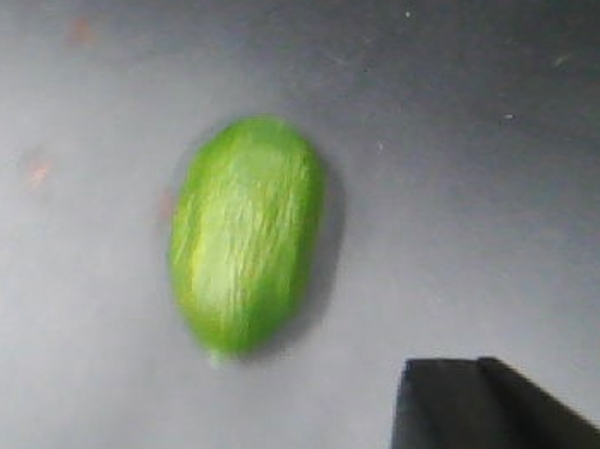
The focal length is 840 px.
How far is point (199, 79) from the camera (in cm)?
33.0
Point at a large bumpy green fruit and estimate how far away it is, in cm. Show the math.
Location: (246, 221)
Opposite edges: (219, 357), (266, 117)
Apparent size = √((266 − 219)² + (357 − 117)²) = 245 px
True size ≈ 8.9 cm
Depth = focal length × true size / apparent size = 840 × 8.9 / 245 = 30.5 cm
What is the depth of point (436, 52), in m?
0.32
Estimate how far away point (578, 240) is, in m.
0.31
